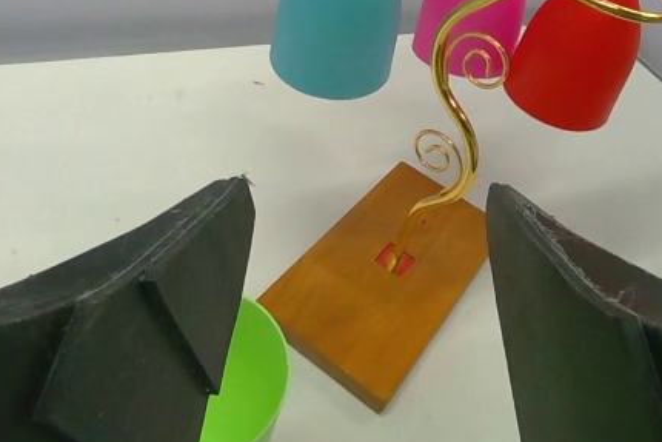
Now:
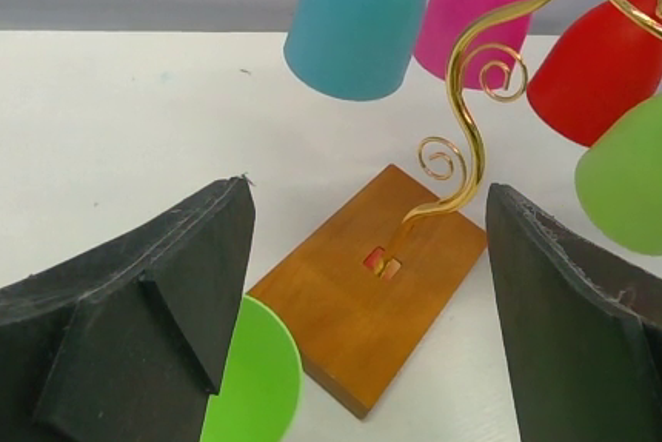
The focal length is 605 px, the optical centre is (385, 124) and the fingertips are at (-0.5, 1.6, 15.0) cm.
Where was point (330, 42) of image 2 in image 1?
[311, 45]
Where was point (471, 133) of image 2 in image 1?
[462, 122]
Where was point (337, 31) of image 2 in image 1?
[317, 34]
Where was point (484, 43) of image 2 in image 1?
[463, 33]
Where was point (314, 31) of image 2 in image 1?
[296, 37]
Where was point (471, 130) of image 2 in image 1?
[461, 119]
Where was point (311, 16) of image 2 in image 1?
[291, 22]
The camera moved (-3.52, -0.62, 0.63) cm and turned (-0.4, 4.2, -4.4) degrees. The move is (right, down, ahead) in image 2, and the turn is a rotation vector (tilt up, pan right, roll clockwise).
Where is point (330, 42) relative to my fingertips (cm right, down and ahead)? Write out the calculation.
Match in image 1: (311, 45)
Lens distortion: small
Without the rotation = (311, 45) rotated by (0.4, -4.2, 4.4) degrees = (272, 33)
Parallax in x = 272 − 330 = -58 px
Pixels from centre = 272 − 385 = -113 px
Depth = (focal length × move right − pixels from centre × move ahead) ÷ parallax = (605 × (-3.52) − (-113) × 0.63) ÷ (-58) = (-2129.6 − (-71.19)) ÷ (-58) = -2058.41 ÷ (-58) = 35.5 cm
Right of the camera = (x − centre x) × depth ÷ focal length = (330 − 385) × 35.5 ÷ 605 = -3.2 cm
Down from the camera = (y − centre y) × depth ÷ focal length = (42 − 124) × 35.5 ÷ 605 = -4.8 cm
From the fingertips = (right, down, depth) − fingertips = (-3.2, -4.8, 35.5) − (-0.5, 1.6, 15.0) = (-2.7, -6.4, 20.5) cm
Between the fingers? no
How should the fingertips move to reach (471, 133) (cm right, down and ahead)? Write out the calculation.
Match in image 1: (462, 122)
Lens distortion: small
Without the rotation = (462, 122) rotated by (0.4, -4.2, 4.4) degrees = (417, 122)
Parallax in x = 417 − 471 = -54 px
Pixels from centre = 417 − 385 = 32 px
Depth = (focal length × move right − pixels from centre × move ahead) ÷ parallax = (605 × (-3.52) − 32 × 0.63) ÷ (-54) = (-2129.6 − 20.16) ÷ (-54) = -2149.76 ÷ (-54) = 39.8 cm
Right of the camera = (x − centre x) × depth ÷ focal length = (471 − 385) × 39.8 ÷ 605 = 5.7 cm
Down from the camera = (y − centre y) × depth ÷ focal length = (133 − 124) × 39.8 ÷ 605 = 0.6 cm
From the fingertips = (right, down, depth) − fingertips = (5.7, 0.6, 39.8) − (-0.5, 1.6, 15.0) = (6.2, -1.0, 24.8) cm
Between the fingers? no
